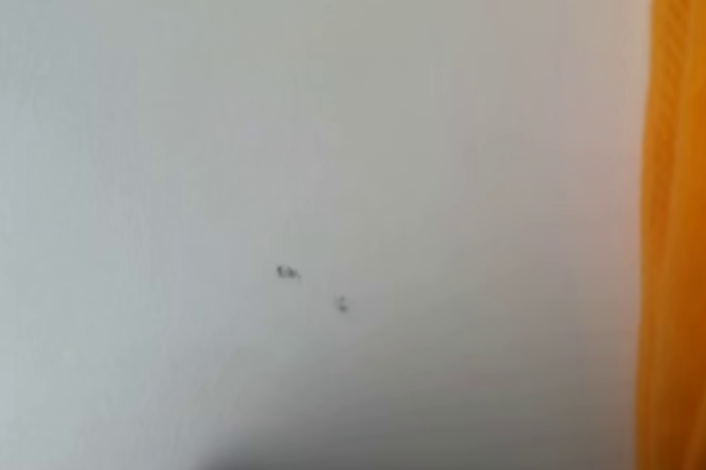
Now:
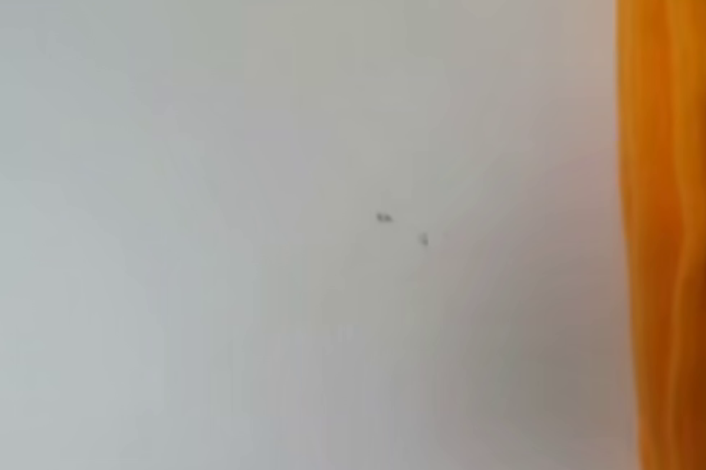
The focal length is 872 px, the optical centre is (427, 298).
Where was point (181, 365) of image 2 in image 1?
[17, 457]
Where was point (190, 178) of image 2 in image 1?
[35, 200]
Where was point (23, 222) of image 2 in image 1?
out of view
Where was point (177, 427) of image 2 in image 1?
out of view
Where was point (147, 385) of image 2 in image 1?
out of view
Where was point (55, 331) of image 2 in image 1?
out of view
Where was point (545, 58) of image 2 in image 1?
[542, 62]
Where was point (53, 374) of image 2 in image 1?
out of view
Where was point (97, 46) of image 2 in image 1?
out of view
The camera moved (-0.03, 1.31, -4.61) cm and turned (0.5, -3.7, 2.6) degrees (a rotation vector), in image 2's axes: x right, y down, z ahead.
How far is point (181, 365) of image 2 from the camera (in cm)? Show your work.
Same point in image 1: (17, 457)
Lens distortion: small
Corrected for the turn = (17, 457) rotated by (-0.5, 3.7, -2.6) degrees = (91, 477)
Disparity in y = 477 - 365 = 112 px
Pixels from centre = 477 - 298 = 179 px
Depth = (focal length · move down - pixels from centre · move ahead) / disparity = (872 · 1.31 - 179 · (-4.61)) / 112 = (1142.32 - (-825.19)) / 112 = 1967.51 / 112 = 17.6 cm
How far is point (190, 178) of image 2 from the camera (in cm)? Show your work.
Same point in image 1: (35, 200)
Lens distortion: small
Corrected for the turn = (35, 200) rotated by (-0.5, 3.7, -2.6) degrees = (97, 226)
Disparity in x = 97 - 190 = -93 px
Pixels from centre = 97 - 427 = -330 px
Depth = (focal length · move right - pixels from centre · move ahead) / disparity = (872 · (-0.03) - (-330) · (-4.61)) / (-93) = (-26.16 - 1521.3) / (-93) = -1547.46 / (-93) = 16.6 cm
